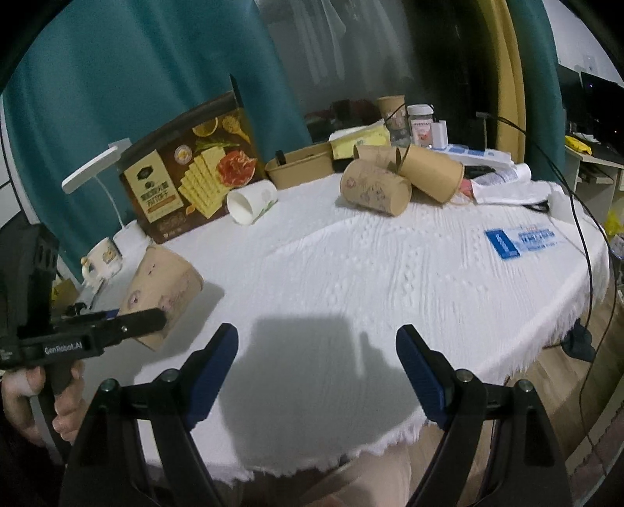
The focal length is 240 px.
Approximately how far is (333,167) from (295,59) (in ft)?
1.95

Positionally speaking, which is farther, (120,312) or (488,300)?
(488,300)

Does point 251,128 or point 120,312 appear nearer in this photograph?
point 120,312

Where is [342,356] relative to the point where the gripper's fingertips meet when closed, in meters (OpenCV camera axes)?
(0.021, 0.043, 0.058)

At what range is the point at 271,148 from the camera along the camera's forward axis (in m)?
0.55

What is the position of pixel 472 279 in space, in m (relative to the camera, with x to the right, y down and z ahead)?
(0.154, 0.018, 0.200)

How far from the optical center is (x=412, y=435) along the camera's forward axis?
12.5cm

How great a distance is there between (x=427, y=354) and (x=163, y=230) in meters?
0.60

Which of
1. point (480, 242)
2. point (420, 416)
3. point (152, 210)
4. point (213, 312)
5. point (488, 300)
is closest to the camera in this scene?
point (420, 416)

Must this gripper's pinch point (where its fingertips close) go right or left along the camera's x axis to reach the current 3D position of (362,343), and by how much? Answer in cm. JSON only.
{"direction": "right", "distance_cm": 3.9}

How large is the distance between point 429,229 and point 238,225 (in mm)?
343

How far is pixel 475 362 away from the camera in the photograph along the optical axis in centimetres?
14.3

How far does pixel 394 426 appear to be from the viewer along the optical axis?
13.1 centimetres

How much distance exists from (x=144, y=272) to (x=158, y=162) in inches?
14.76

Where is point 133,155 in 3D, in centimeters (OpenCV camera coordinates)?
(-40.6, -23.6, 37.9)

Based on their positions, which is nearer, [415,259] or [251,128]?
[415,259]

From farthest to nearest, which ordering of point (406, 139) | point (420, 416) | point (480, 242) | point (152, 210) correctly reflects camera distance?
point (406, 139) → point (152, 210) → point (480, 242) → point (420, 416)

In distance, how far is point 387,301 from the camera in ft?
0.71

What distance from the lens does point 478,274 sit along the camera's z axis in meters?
0.20

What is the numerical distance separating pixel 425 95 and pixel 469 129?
764 millimetres

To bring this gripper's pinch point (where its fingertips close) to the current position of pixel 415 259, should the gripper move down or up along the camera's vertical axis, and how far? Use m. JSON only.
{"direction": "up", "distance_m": 0.039}

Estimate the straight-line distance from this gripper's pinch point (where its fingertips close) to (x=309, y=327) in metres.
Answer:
0.09

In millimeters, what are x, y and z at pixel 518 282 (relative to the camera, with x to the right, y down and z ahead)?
(202, 22, 174)

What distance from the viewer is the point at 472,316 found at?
6.77 inches

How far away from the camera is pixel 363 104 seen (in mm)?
848

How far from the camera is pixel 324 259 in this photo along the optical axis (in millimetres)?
292

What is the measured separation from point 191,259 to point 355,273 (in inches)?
12.13
